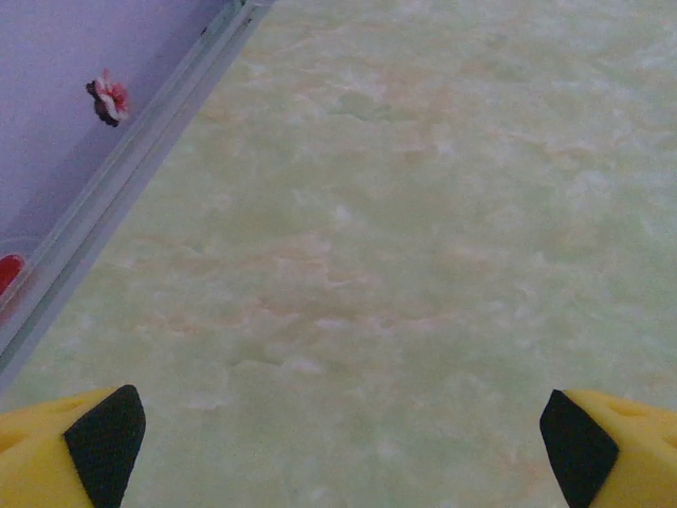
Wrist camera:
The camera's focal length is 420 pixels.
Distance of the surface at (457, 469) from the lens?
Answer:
181 mm
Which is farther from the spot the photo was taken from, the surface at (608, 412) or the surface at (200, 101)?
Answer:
the surface at (200, 101)
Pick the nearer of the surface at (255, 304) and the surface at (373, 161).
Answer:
the surface at (255, 304)
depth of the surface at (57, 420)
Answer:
72 mm
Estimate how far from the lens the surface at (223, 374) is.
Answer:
207 mm
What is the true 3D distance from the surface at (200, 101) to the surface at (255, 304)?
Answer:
182 mm
